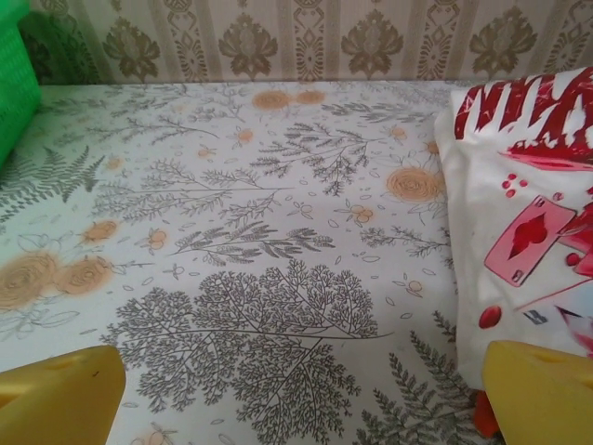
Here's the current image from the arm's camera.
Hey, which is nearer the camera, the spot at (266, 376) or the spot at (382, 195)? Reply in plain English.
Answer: The spot at (266, 376).
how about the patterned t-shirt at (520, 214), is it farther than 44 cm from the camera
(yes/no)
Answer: no
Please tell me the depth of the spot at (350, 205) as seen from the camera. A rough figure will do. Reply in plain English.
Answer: It's roughly 27 cm from the lens.
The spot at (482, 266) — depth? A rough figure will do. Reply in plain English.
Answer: Its depth is about 17 cm.
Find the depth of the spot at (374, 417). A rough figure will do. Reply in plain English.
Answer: Maybe 17 cm.
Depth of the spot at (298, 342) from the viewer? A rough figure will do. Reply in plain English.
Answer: Somewhere near 20 cm.
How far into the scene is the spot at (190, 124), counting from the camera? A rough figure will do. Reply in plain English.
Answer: 35 cm or so.
